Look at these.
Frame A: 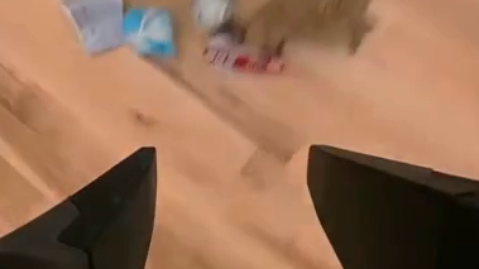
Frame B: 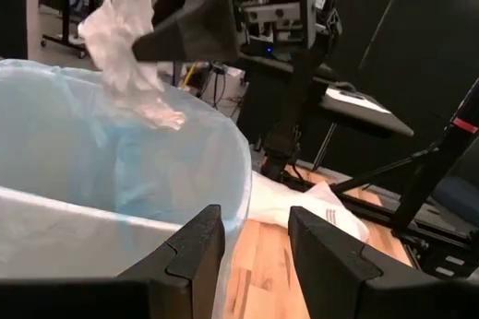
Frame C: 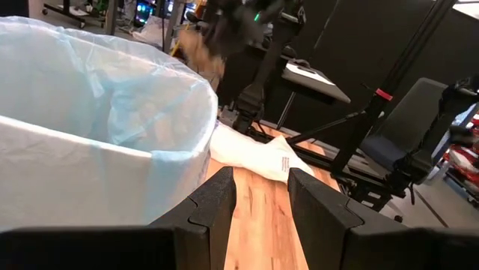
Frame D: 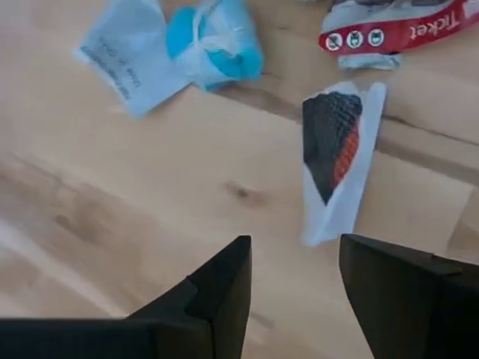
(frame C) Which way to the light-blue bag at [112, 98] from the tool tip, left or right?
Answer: left
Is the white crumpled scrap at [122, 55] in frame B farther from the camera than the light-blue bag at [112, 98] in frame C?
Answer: no
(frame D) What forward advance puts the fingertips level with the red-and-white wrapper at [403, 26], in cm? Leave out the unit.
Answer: 8
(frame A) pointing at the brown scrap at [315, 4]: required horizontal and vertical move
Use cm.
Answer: right 10, up 0
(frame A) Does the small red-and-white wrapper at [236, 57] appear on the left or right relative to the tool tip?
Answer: right
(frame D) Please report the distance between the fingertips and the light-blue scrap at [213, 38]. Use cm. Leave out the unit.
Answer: 12
